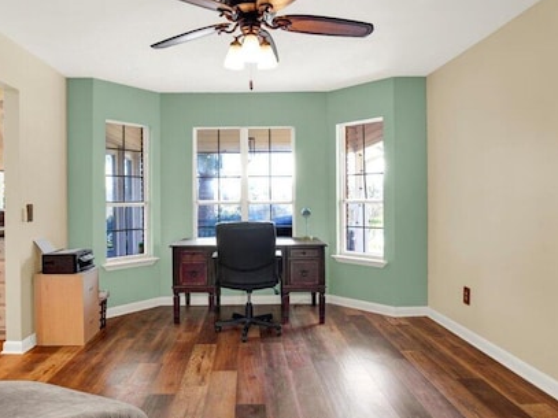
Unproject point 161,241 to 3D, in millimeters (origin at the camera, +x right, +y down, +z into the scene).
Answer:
(-1390, 380, 4939)

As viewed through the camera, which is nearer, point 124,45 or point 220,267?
point 124,45

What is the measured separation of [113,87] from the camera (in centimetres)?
438

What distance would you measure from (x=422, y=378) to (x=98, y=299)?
2.84 m

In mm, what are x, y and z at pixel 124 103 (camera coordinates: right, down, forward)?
(-1704, -1159, 4506)

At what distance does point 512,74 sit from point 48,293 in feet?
13.3

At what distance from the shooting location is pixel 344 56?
3.77 meters

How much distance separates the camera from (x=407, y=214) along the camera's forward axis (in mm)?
4585

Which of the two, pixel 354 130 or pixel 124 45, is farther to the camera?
pixel 354 130

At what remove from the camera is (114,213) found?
4634mm

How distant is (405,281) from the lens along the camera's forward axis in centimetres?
463

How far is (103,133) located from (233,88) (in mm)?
1523

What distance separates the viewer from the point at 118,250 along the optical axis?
15.3ft

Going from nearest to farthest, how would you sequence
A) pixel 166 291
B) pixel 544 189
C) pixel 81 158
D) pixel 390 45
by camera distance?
1. pixel 544 189
2. pixel 390 45
3. pixel 81 158
4. pixel 166 291

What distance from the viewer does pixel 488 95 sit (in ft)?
11.3

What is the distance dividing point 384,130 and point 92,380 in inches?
141

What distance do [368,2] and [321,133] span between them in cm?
241

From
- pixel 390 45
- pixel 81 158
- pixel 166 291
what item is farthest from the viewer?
pixel 166 291

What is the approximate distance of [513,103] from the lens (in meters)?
3.12

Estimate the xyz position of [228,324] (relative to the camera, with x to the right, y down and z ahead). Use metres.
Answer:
(-0.48, 1.06, 3.99)

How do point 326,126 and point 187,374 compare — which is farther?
point 326,126

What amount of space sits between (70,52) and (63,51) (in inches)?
2.2

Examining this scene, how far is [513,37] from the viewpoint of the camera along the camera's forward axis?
3075mm
